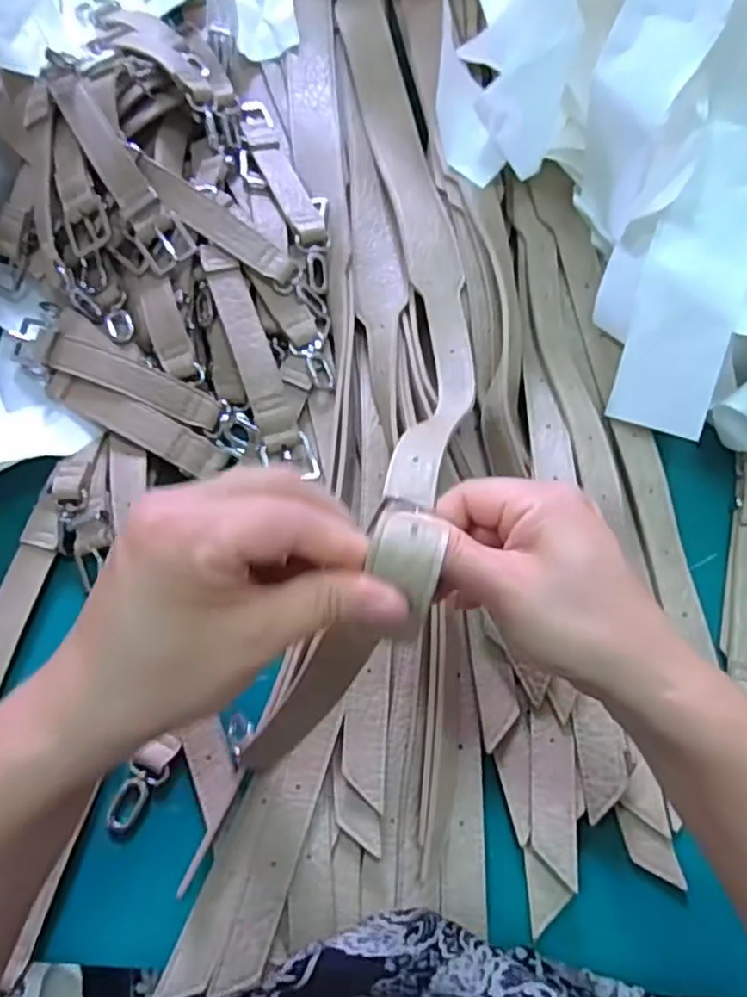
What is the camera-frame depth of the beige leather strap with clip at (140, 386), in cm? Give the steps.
Edge pixels: (49, 341), (260, 446)
Actual span across the line of sight ≈ 15.8 cm
Apparent span = √((260 − 49)² + (446 − 341)²) = 236 px
Focal length ≈ 670 px
Depth = focal length × actual span ÷ apparent span = 670 × 15.8 ÷ 236 = 44.9 cm
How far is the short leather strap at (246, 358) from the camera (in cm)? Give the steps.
Edge pixels: (210, 246), (284, 447)
Actual span across the line of sight ≈ 14.3 cm
Apparent span = √((284 − 210)² + (447 − 246)²) = 214 px
Depth = focal length × actual span ÷ apparent span = 670 × 14.3 ÷ 214 = 44.8 cm
